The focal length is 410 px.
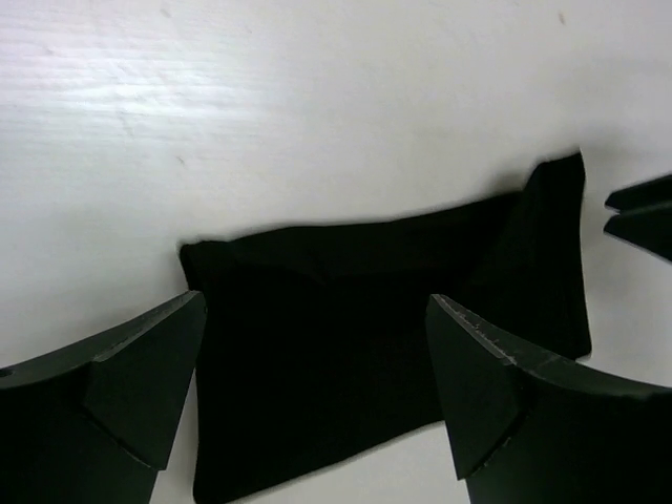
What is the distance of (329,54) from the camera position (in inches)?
9.44

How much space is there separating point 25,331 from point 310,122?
181 mm

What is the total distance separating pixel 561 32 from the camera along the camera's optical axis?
12.74 inches

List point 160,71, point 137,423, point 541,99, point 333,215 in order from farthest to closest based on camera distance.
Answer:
point 541,99
point 333,215
point 160,71
point 137,423

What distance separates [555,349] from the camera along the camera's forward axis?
0.342 m

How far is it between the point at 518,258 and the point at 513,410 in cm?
26.0

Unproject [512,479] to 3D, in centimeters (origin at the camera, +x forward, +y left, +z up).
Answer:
(8.0, -3.6, -4.4)

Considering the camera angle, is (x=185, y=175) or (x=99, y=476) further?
(x=185, y=175)

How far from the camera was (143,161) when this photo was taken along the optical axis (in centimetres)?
20.5

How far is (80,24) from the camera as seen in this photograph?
0.606 feet

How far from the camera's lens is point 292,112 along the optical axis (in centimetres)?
23.5

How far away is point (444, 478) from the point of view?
0.337m

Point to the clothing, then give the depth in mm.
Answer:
(389, 273), 267 mm

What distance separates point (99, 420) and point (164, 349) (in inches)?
1.29

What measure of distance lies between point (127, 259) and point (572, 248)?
1.087 feet

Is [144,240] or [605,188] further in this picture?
[605,188]

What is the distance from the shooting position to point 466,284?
0.295m

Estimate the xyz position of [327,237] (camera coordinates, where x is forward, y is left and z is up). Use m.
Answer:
(0.252, 0.001, 0.011)
